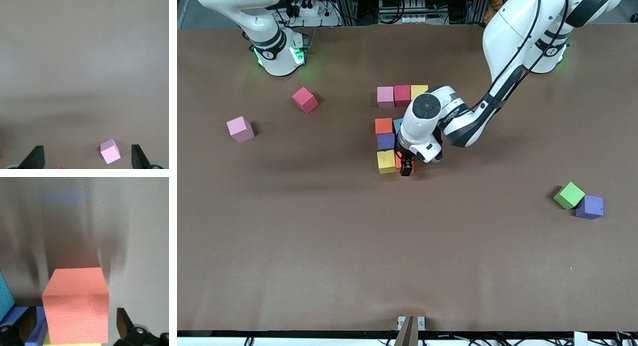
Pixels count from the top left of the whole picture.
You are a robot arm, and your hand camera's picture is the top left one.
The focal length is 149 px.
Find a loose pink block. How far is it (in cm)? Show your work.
Location: (110, 151)
Edge pixels: (105, 142), (114, 160)
Apparent span = √((114 - 105)² + (160 - 142)²) = 20 px
Real span ≈ 7.9 cm
Distance = focal length × real span / apparent span = 149 × 7.9 / 20 = 58.9 cm
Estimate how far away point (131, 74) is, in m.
0.608
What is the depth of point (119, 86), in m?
0.614
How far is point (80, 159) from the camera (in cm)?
65.4
